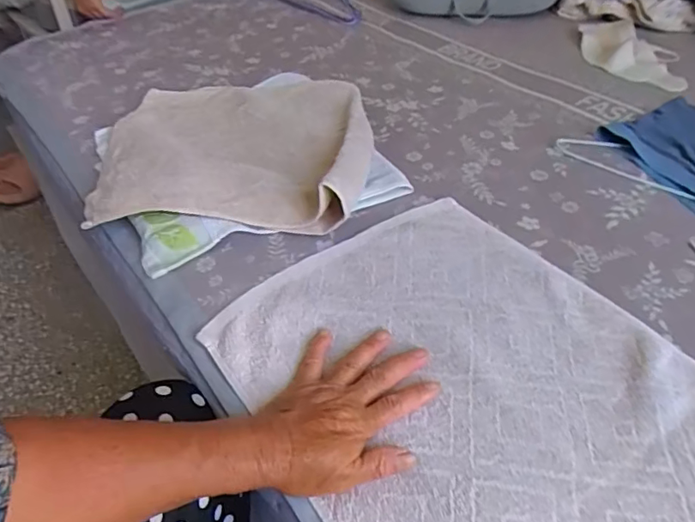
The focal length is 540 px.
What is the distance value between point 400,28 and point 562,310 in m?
0.747

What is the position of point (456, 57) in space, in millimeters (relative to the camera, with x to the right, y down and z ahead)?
(189, -355, 938)

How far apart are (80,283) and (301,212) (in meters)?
0.899

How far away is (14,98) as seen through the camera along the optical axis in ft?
3.049

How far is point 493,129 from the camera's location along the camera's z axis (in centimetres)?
75.8

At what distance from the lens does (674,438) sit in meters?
0.407

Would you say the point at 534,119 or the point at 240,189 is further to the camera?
the point at 534,119

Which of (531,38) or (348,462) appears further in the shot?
(531,38)

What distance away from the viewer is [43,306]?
121.9cm

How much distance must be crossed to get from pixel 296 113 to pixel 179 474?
1.690 feet

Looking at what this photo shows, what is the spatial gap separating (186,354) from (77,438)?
0.167 metres

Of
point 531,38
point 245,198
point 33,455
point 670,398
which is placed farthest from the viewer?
point 531,38

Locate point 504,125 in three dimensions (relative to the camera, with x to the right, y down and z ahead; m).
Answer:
(0.222, -0.191, 0.761)

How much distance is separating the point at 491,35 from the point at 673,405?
77.1cm

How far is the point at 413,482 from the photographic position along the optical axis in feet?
1.323

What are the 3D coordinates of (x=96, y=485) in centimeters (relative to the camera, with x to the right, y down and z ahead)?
(-16.0, 14.3, 34.4)

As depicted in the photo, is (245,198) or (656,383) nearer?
(656,383)

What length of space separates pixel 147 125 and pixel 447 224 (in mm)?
458

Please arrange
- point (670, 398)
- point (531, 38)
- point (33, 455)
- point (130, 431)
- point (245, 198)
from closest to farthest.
point (33, 455) < point (130, 431) < point (670, 398) < point (245, 198) < point (531, 38)

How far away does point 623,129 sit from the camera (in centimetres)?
71.2

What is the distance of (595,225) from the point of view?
590 millimetres

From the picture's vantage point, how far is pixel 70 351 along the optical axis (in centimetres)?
111.7

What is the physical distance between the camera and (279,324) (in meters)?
0.513
